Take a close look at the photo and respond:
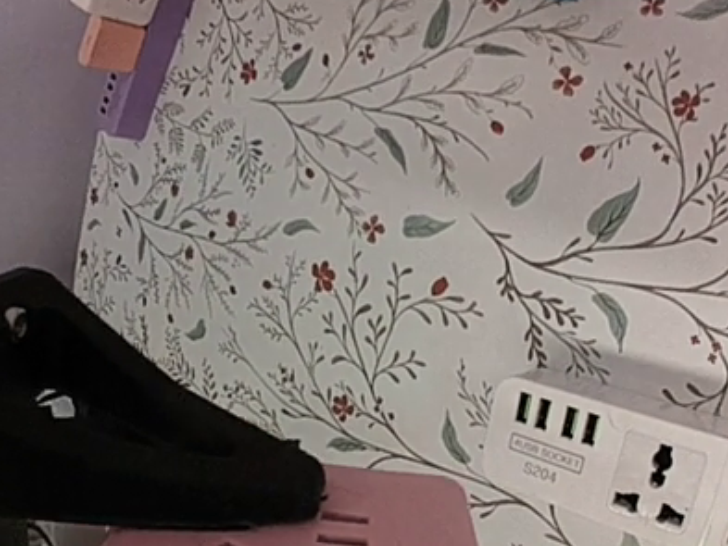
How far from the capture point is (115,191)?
552mm

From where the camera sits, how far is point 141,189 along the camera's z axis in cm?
51.9

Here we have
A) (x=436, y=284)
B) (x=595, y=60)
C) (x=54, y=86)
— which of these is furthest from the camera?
(x=54, y=86)

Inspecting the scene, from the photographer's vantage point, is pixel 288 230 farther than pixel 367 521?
Yes

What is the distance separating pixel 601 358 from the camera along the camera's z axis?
0.262 metres

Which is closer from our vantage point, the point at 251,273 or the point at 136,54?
the point at 251,273

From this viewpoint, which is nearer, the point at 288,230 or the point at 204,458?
the point at 204,458

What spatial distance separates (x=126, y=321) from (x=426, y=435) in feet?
1.069

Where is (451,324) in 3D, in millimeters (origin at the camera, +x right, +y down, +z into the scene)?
(43, 26, 314)

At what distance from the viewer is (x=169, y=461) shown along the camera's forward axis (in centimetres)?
8.7

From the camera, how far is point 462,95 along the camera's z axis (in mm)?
311

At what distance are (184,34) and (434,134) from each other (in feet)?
0.908

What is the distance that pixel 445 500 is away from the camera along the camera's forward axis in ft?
0.343

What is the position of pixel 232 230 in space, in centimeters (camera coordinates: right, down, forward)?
(-9.1, -3.0, 43.2)

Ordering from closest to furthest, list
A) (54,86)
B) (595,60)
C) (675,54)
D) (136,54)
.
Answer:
(675,54) < (595,60) < (136,54) < (54,86)

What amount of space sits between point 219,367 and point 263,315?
2.46 inches

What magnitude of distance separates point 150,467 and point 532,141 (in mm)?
246

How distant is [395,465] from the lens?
33.4 cm

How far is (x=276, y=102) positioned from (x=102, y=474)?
1.163ft

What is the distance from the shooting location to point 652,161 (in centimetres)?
24.8

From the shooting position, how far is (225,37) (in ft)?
1.469

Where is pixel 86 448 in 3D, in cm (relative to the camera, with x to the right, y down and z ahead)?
(-3.9, 2.4, 8.1)

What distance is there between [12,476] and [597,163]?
0.834ft
